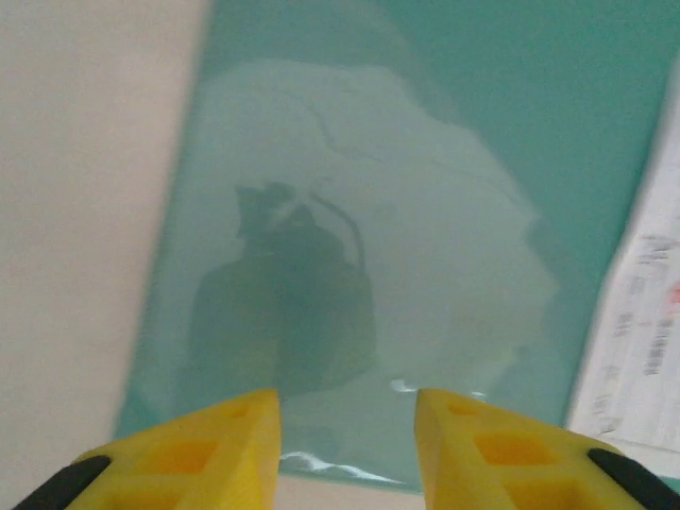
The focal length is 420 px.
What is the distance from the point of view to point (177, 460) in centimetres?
7.2

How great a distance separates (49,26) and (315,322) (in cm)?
11.9

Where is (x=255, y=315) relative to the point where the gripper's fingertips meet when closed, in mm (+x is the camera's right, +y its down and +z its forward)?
(-30, -15, 45)

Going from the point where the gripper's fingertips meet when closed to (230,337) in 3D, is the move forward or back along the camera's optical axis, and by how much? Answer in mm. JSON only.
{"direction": "forward", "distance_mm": 44}

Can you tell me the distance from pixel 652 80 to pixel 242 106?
14.5 cm

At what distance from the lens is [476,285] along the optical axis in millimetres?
148

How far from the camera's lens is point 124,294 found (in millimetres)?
132

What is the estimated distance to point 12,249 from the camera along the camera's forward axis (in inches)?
4.95

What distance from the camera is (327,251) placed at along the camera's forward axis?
0.139m

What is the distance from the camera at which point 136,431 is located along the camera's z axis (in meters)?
0.137

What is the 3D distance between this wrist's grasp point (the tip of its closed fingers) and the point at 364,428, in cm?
6.2

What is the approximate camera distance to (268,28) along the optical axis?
128mm

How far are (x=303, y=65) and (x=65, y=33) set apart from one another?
7.0 centimetres

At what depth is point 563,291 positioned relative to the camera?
0.153 metres

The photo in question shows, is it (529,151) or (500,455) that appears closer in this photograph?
(500,455)

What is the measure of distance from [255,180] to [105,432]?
9.6 centimetres

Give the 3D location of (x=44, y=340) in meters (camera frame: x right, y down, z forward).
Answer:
(-0.093, 0.027, 0.130)

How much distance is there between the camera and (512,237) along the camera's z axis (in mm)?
148

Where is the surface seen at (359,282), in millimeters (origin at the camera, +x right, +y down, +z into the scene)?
(6, 9, 142)

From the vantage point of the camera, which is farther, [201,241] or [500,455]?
[201,241]

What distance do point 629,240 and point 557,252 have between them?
3.0cm

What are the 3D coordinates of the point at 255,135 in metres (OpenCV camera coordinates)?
(-0.027, -0.038, 0.132)

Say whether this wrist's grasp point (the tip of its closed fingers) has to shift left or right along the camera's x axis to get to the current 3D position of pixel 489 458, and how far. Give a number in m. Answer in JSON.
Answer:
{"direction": "right", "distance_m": 0.024}

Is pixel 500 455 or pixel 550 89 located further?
pixel 550 89

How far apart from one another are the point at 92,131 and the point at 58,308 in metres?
0.056
